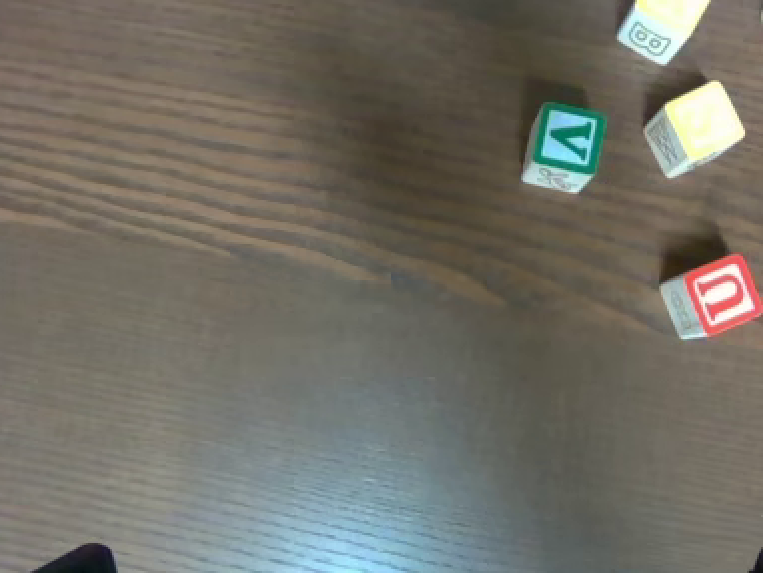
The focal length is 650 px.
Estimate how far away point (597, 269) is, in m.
0.327
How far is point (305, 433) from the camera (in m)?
0.321
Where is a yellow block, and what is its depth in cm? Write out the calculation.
Pixel: (699, 111)
Edge pixels: (692, 93), (719, 151)
Apparent size = sqrt((719 - 692)^2 + (151 - 93)^2) = 64 px
Actual size: about 3.0 cm
Depth = focal length * actual size / apparent size = 650 * 3.0 / 64 = 30.5 cm
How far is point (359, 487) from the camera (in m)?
0.321
